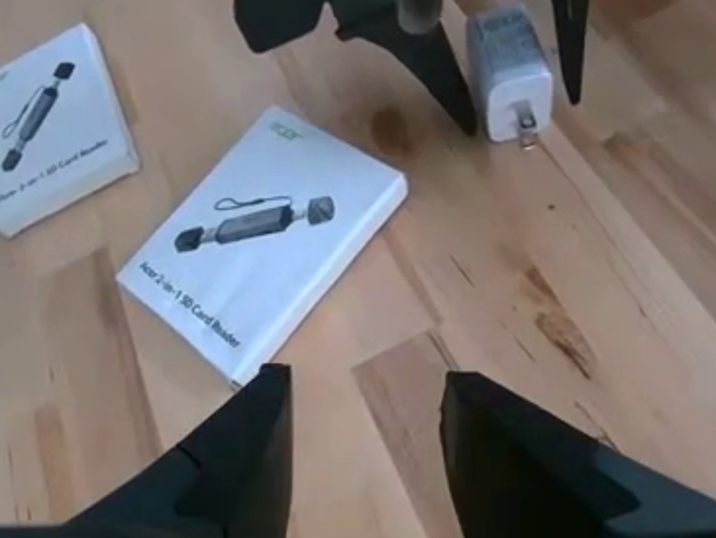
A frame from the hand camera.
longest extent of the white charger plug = 5.9 centimetres
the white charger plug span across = 2.8 centimetres
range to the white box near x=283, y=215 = 28.9 centimetres
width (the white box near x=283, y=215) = 11.5 centimetres
